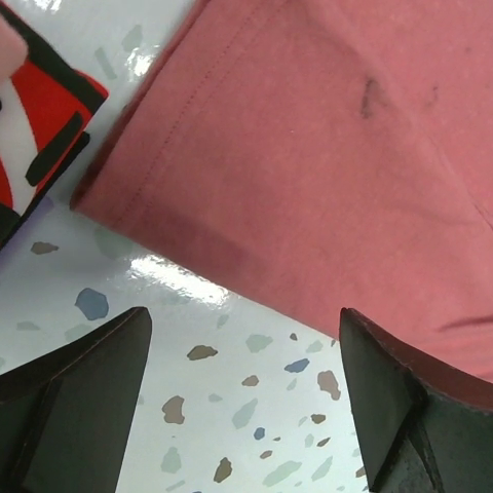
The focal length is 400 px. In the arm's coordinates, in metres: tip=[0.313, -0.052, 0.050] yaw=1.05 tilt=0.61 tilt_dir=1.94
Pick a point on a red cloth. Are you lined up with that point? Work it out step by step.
Red cloth: pixel (376, 158)
Spot straight below the gripper: (212, 274)
Gap right in the image: about 0.085 m
Gap up in the image: about 0.047 m
Image right, in the arm's axes = (cos(yaw), sin(yaw)) = (cos(1.05), sin(1.05)) = (0.498, 0.867)
Image up, in the arm's axes = (-sin(yaw), cos(yaw)) = (-0.867, 0.498)
Move = gap right * image right + gap up * image up = 0.085 * (0.498, 0.867) + 0.047 * (-0.867, 0.498) = (0.002, 0.097) m
New position = tip + move = (0.313, -0.052) + (0.002, 0.097) = (0.315, 0.045) m
Distance to move = sqrt(0.002^2 + 0.097^2) = 0.097 m
Lined up (within 0.02 m)? 0.097 >= 0.02, so no
